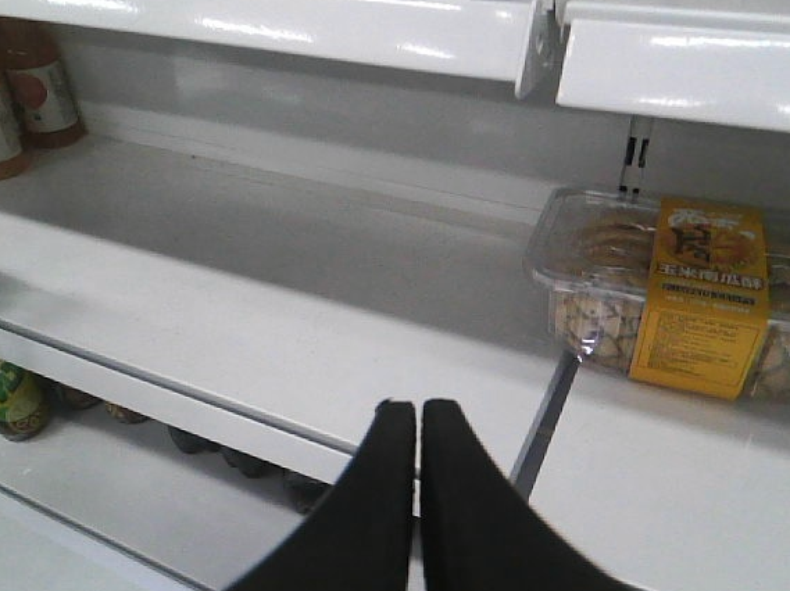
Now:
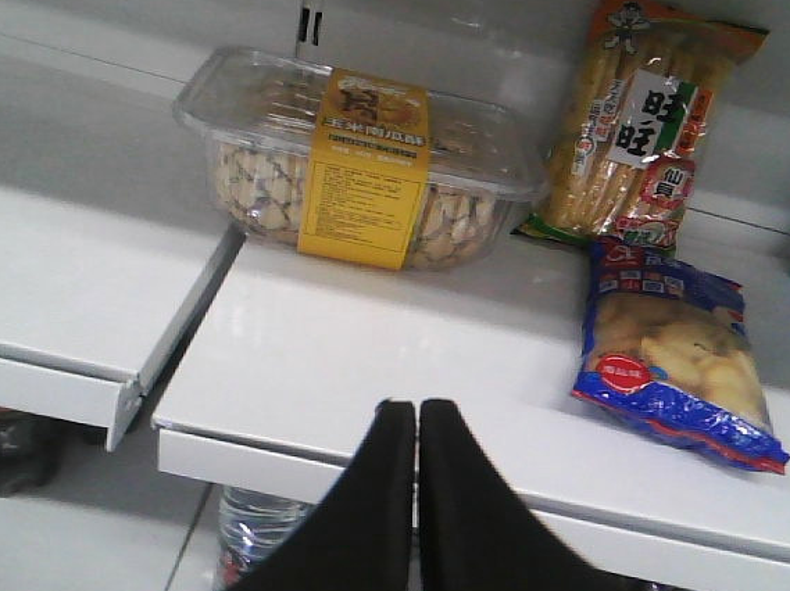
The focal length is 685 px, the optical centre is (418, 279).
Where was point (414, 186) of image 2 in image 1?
[752, 331]
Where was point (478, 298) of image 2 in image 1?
out of view
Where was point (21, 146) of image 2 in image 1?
[400, 277]
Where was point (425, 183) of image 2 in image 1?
[764, 329]
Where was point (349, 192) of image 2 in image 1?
[682, 334]
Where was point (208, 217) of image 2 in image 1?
[546, 341]
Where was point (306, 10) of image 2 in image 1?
[633, 138]
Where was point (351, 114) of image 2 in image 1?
[684, 257]
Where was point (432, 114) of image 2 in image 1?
[769, 245]
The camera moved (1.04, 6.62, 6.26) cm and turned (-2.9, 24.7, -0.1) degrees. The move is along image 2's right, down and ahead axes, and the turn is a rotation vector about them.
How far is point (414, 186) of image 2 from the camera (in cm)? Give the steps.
Match in image 1: (752, 331)
Lens distortion: small
Corrected for the turn = (752, 331) rotated by (2.9, -24.7, 0.1) degrees = (433, 293)
Disparity in y = 293 - 186 = 107 px
Pixels from centre = 293 - 279 = 14 px
Depth = (focal length * move down - pixels from centre * move ahead) / disparity = (685 * 6.62 - 14 * 6.26) / 107 = (4534.7 - 87.64) / 107 = 4447.06 / 107 = 41.6 cm
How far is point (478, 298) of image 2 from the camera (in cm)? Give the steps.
Match in image 1: out of view, so can't triangulate
Depth by eye ≈ 47.5 cm
